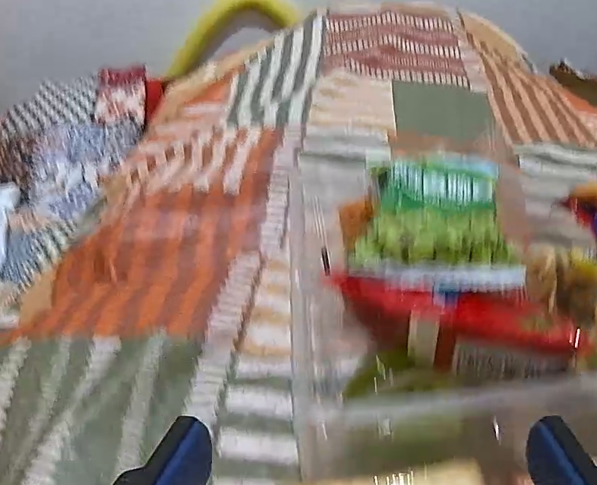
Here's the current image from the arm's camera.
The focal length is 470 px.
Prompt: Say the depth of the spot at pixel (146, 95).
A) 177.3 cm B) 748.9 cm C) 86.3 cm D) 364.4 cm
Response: C) 86.3 cm

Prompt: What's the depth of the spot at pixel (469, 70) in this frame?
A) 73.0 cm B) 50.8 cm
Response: B) 50.8 cm

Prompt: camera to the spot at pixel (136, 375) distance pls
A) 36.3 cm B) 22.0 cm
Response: B) 22.0 cm

